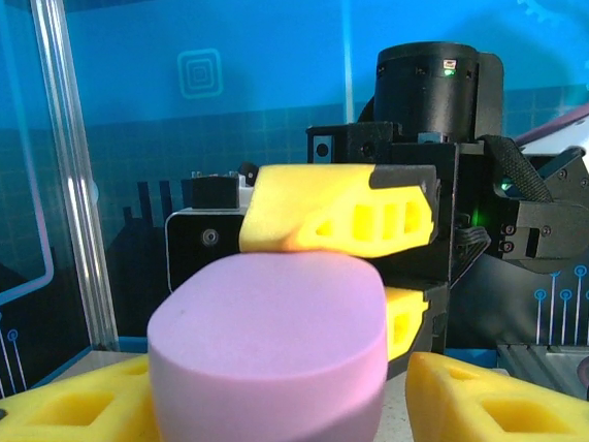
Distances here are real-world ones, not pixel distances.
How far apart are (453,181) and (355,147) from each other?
40 millimetres

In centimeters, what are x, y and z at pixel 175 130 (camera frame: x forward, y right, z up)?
(69.8, -20.6, 15.7)

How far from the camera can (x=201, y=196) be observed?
0.195 m

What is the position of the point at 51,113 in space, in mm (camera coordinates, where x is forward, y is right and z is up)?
(696, -426, 188)

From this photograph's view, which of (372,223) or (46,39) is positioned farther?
(46,39)

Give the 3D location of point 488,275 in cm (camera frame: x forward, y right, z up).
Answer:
(64.0, 31.0, -8.7)

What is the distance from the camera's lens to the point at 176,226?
189mm

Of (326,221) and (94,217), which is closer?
(326,221)

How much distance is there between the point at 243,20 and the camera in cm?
64.0

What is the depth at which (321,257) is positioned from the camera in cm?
9.0

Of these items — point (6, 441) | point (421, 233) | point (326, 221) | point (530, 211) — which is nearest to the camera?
point (6, 441)

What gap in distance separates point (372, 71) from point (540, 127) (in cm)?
37.0

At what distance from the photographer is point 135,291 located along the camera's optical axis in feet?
2.558

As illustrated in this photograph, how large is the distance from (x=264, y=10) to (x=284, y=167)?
60.8 centimetres

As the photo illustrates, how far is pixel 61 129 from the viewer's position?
0.703 metres

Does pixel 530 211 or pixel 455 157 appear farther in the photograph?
pixel 530 211

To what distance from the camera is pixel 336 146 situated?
0.172m

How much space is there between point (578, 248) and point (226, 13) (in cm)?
60.7

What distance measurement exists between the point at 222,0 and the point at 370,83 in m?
0.272

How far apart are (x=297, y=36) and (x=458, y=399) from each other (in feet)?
2.126

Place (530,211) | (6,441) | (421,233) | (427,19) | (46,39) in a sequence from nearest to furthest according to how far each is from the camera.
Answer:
(6,441) → (421,233) → (530,211) → (427,19) → (46,39)

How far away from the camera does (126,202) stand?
743mm

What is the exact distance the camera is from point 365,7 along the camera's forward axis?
1.984 feet
